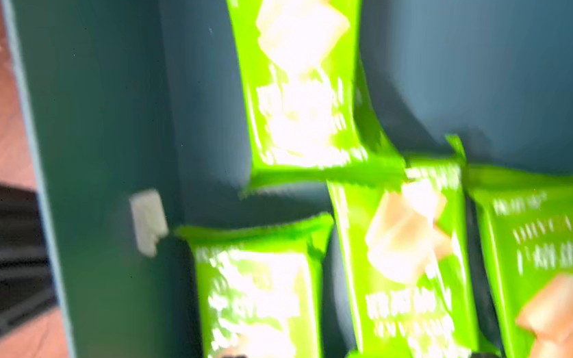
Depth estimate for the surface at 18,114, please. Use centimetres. Depth: 24.9 centimetres.
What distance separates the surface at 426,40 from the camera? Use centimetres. Estimated at 17.0 centimetres.
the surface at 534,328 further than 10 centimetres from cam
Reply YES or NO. YES
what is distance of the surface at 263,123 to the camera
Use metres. Close to 0.172 metres.
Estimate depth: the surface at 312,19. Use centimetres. It's about 15.9 centimetres away.
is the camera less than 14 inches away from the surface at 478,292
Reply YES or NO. YES
